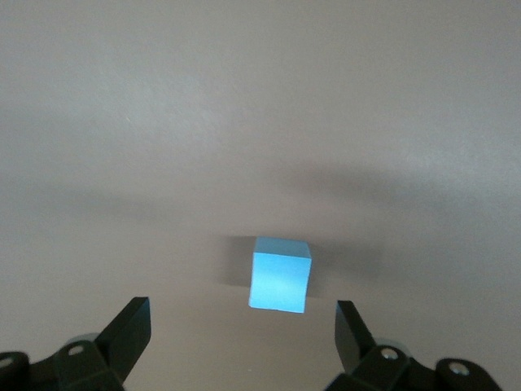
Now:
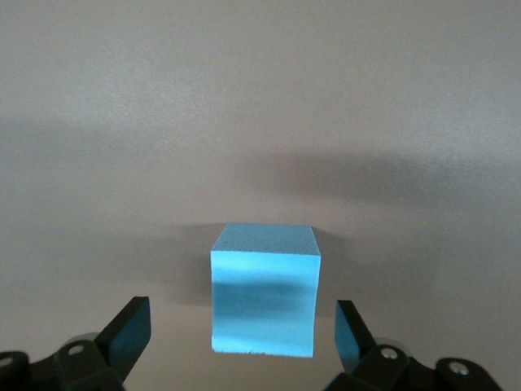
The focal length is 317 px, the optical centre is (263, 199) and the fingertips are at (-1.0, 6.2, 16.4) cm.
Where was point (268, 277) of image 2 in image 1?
[281, 269]
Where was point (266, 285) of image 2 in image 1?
[281, 273]
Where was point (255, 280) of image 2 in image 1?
[275, 271]
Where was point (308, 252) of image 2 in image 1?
[304, 257]
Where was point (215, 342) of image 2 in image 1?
[250, 302]
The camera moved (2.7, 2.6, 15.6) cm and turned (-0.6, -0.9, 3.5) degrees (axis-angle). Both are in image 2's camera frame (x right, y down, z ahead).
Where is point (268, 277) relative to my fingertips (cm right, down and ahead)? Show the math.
In image 1: (281, 269)
Lens distortion: small, but there's too little parallax to triangulate reliably
Depth by eye ≈ 16.8 cm
Right of the camera = (x - centre x) * depth / focal length = (268 - 263) * 16.8 / 317 = 0.3 cm
Down from the camera = (y - centre y) * depth / focal length = (277 - 199) * 16.8 / 317 = 4.1 cm
Offset = (right, down, depth) - fingertips = (0.3, 4.1, 16.8) - (-1.0, 6.2, 16.4) = (1.3, -2.1, 0.4) cm
Between the fingers? no
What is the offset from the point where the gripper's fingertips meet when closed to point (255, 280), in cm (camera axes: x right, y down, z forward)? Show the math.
In image 1: (275, 271)
Lens distortion: small, but there's too little parallax to triangulate reliably
Depth by eye ≈ 16.8 cm
Right of the camera = (x - centre x) * depth / focal length = (255 - 263) * 16.8 / 317 = -0.4 cm
Down from the camera = (y - centre y) * depth / focal length = (280 - 199) * 16.8 / 317 = 4.3 cm
Offset = (right, down, depth) - fingertips = (-0.4, 4.3, 16.8) - (-1.0, 6.2, 16.4) = (0.6, -1.9, 0.4) cm
Between the fingers? no
